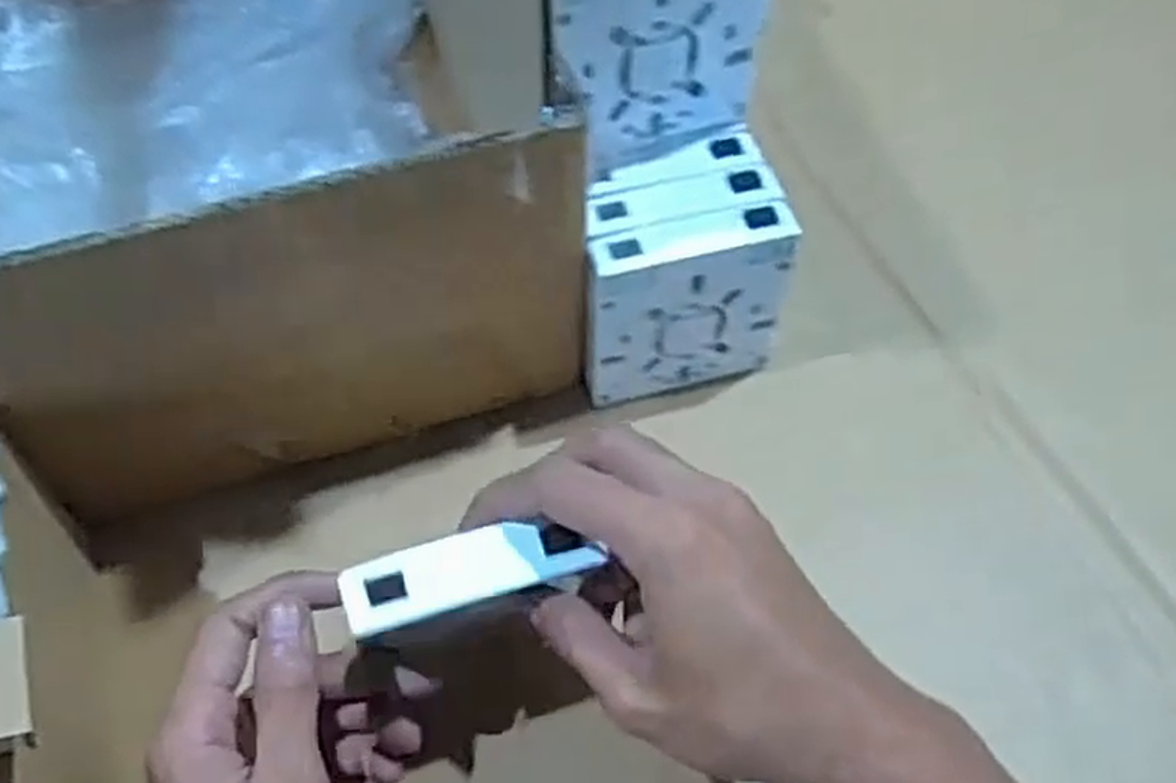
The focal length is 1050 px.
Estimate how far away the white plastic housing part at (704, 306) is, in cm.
45.9
